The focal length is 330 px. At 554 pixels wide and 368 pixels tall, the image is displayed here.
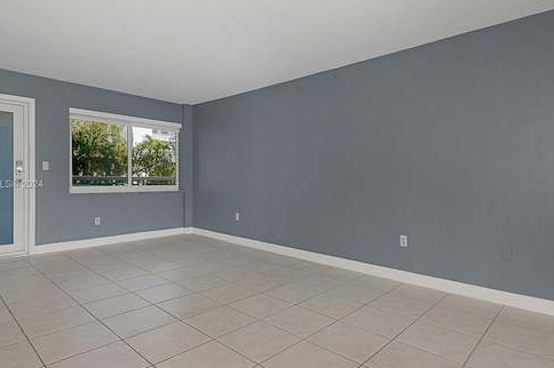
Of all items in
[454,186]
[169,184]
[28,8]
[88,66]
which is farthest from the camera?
[169,184]

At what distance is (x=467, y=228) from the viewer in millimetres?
3187

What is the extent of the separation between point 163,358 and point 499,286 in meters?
2.85

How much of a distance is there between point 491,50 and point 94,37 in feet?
12.3

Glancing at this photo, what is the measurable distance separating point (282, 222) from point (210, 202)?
1777 millimetres

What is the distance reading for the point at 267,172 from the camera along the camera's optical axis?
5.01 m

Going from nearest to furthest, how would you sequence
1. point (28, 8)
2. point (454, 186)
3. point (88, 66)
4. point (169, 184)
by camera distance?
point (28, 8) < point (454, 186) < point (88, 66) < point (169, 184)

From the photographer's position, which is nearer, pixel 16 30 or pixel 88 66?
pixel 16 30

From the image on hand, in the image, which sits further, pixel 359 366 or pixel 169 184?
pixel 169 184

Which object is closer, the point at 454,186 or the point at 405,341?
the point at 405,341

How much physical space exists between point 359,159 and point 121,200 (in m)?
3.86

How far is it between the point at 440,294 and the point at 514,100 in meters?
1.87

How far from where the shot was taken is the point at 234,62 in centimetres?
398

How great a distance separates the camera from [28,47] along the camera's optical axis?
3.45 meters

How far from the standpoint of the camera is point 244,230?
5.33 metres

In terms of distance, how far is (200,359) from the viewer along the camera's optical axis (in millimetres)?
1988

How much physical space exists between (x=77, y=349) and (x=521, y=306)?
3447mm

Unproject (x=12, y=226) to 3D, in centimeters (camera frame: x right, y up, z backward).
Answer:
(-356, -57, -429)

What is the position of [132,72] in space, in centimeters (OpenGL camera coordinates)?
(-192, 148, -431)

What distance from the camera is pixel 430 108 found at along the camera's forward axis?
3.42m

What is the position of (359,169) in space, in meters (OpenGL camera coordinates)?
(0.97, 0.17, -3.94)

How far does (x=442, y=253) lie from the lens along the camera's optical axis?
3.33m

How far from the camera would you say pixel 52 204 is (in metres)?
4.60
